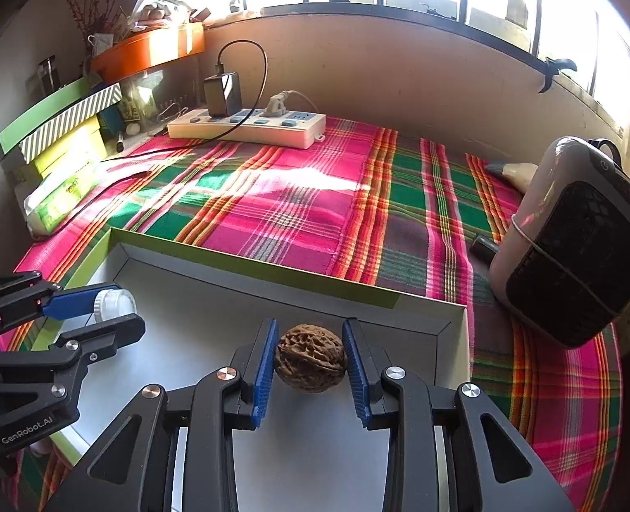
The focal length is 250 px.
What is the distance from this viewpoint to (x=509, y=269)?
12.9cm

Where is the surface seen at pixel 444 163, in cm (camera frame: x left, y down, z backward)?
(-17.3, -12.4, -29.2)

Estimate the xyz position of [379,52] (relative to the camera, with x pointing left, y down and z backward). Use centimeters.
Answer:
(-11.1, -34.2, -31.6)

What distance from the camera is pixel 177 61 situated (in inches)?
13.71

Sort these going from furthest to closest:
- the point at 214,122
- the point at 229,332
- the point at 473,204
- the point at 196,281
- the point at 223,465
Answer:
the point at 214,122
the point at 473,204
the point at 196,281
the point at 229,332
the point at 223,465

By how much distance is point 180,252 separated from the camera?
0.471 ft

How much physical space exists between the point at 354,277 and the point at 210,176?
0.187 m

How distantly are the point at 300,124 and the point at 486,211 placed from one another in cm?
23.9

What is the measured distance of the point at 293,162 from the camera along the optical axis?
0.265 metres

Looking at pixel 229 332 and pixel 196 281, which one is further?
pixel 196 281

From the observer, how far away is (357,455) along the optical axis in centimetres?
9.4

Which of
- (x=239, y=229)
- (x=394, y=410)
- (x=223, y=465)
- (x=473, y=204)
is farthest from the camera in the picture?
(x=473, y=204)

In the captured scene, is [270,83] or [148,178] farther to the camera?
[270,83]

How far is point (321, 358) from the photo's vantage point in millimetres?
97

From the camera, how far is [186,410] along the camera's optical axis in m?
0.060

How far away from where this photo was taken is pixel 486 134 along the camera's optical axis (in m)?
0.327

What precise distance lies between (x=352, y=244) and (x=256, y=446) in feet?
0.483

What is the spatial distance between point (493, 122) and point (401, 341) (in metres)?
0.412

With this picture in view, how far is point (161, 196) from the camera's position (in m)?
0.227

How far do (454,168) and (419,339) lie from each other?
0.839ft

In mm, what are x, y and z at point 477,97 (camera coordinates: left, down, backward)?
(-270, -262, -295)

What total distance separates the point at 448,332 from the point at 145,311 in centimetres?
18.8

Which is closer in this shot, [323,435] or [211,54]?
[323,435]
